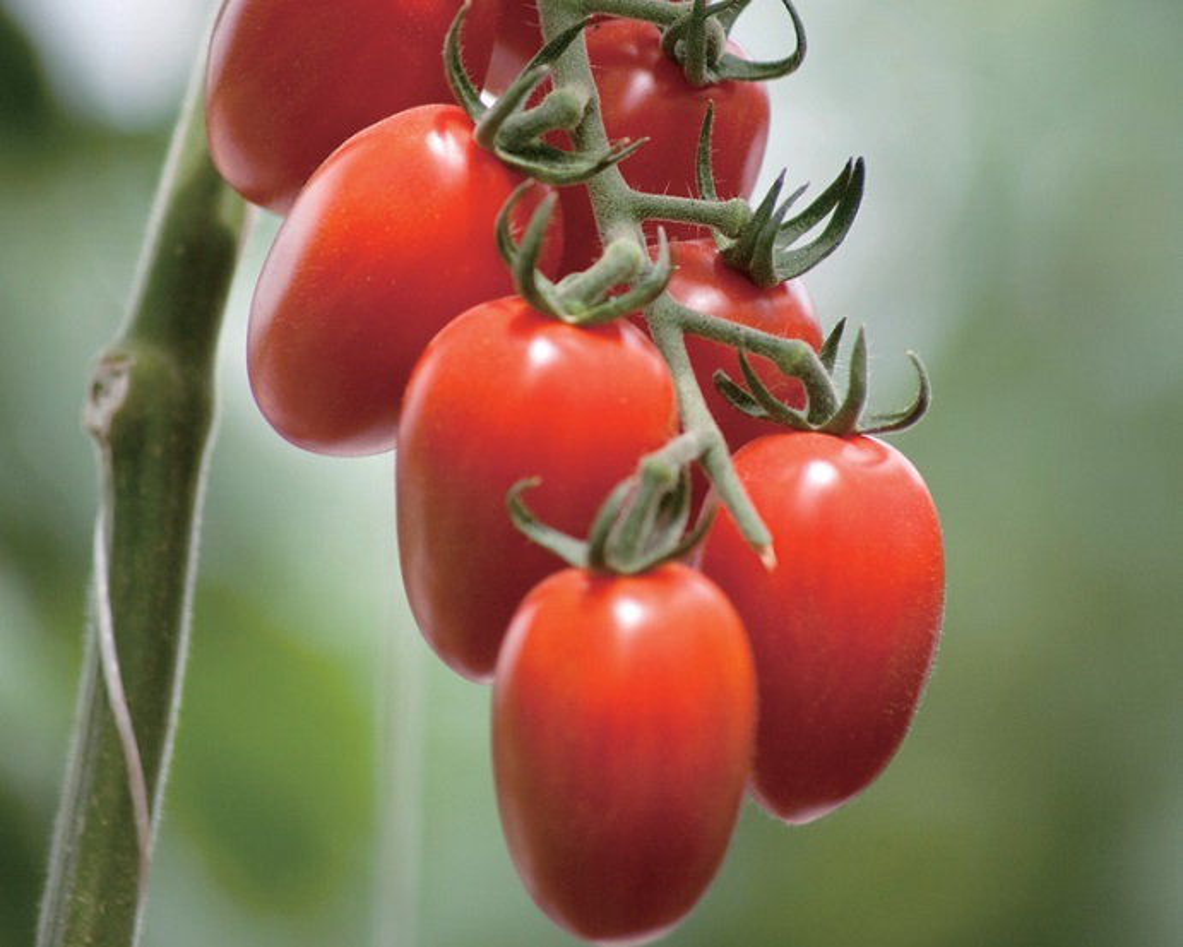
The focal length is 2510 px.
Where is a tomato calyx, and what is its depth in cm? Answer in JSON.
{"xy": [829, 411], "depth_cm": 27.8}
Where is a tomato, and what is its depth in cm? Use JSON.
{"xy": [832, 612], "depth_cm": 26.8}
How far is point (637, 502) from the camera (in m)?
0.243
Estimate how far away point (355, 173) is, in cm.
28.1
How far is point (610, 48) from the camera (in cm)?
31.1
